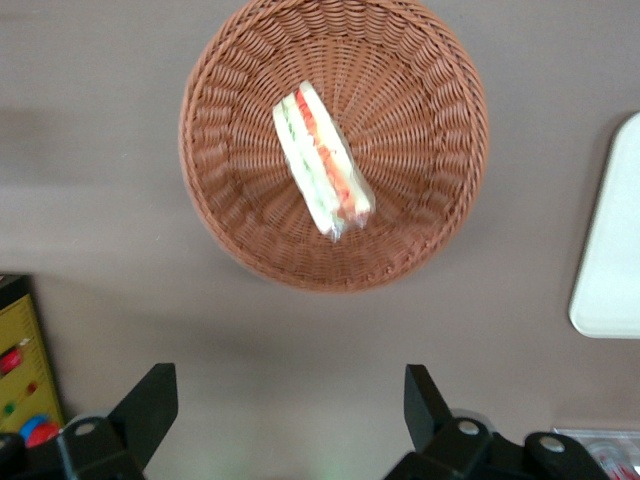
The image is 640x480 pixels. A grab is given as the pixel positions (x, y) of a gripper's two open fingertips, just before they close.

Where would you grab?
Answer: [[294, 201], [366, 157]]

